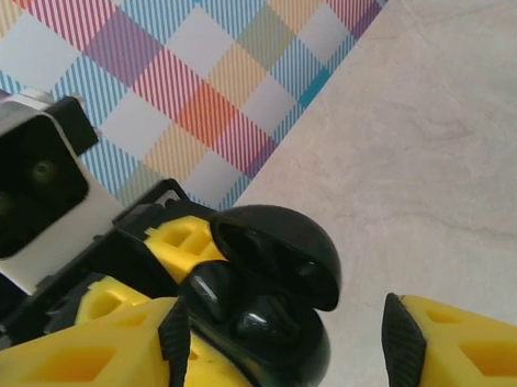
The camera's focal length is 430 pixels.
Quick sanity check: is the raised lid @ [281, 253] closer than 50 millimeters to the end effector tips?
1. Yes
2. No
1
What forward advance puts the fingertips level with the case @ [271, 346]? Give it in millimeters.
7 millimeters
